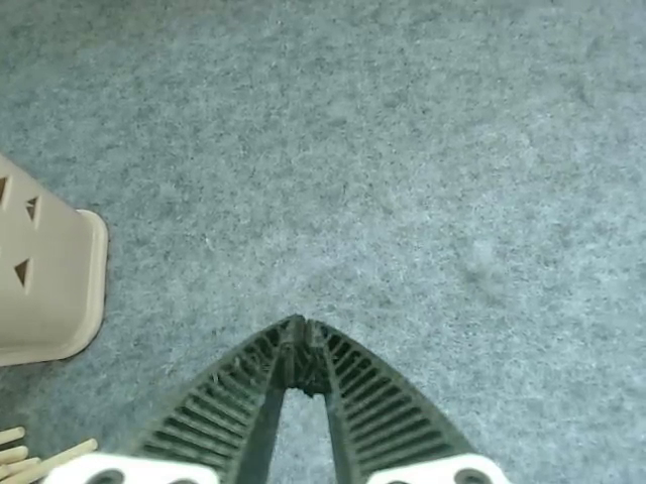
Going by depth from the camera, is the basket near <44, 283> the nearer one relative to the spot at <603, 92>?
yes
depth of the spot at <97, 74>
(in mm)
264
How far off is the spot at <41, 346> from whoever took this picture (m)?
0.191
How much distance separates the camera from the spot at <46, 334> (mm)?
184
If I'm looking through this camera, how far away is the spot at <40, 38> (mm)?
282
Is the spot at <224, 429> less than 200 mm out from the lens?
yes
